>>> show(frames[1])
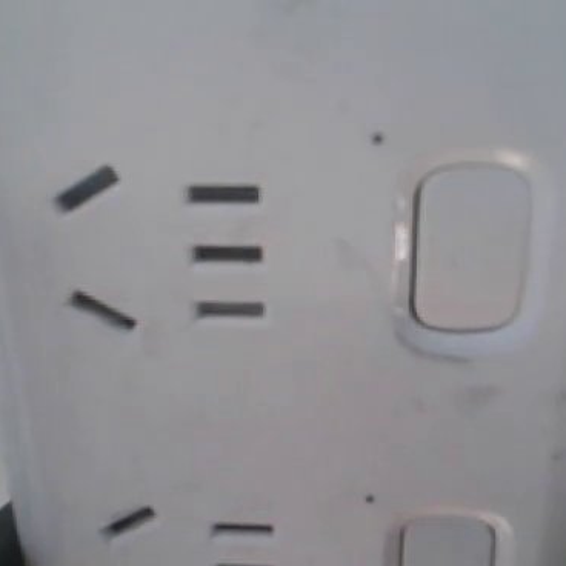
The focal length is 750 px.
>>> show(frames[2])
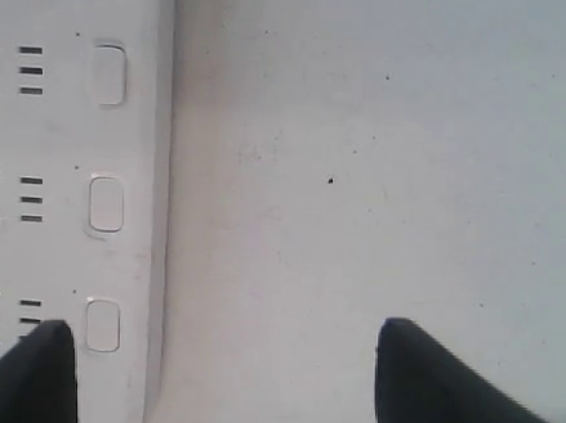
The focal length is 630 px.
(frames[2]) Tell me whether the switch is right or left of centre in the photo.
left
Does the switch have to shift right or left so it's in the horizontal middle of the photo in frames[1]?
left
